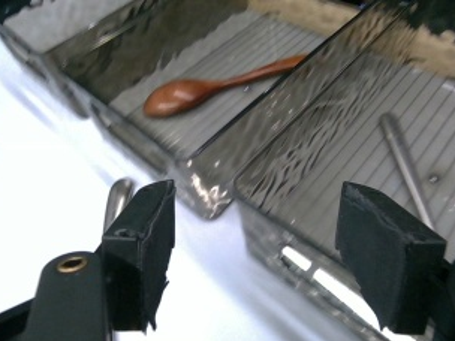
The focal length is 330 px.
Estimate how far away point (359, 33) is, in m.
0.25
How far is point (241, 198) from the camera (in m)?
0.16
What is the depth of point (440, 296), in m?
0.07
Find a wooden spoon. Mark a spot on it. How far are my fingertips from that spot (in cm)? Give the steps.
Where the fingertips would meet: pixel (249, 198), depth: about 11.2 cm
Wooden spoon: pixel (181, 93), depth: about 30.2 cm
Forward = object depth - fingertip depth = 30.2 - 11.2 = 19.0 cm
Right of the fingertips: about -4.8 cm
Down from the fingertips: about -8.6 cm
Distance = sqrt(forward^2 + right^2 + down^2) = sqrt(19.0^2 + (-4.8)^2 + (-8.6)^2) = 21.4 cm
